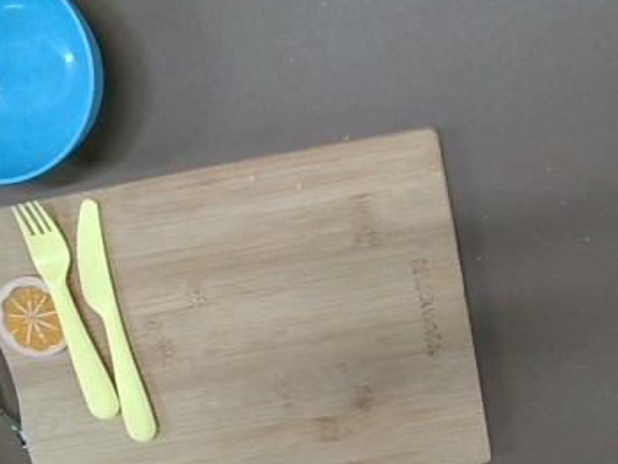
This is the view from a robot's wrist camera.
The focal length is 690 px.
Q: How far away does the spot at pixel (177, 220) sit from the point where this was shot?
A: 46.6cm
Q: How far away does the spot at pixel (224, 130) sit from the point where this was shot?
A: 46.6cm
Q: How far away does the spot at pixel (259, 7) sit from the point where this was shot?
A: 44.9cm
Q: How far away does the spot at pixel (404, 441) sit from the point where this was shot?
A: 47.5cm
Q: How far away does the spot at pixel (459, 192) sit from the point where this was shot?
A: 45.1cm
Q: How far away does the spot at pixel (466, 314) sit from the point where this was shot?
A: 45.2cm
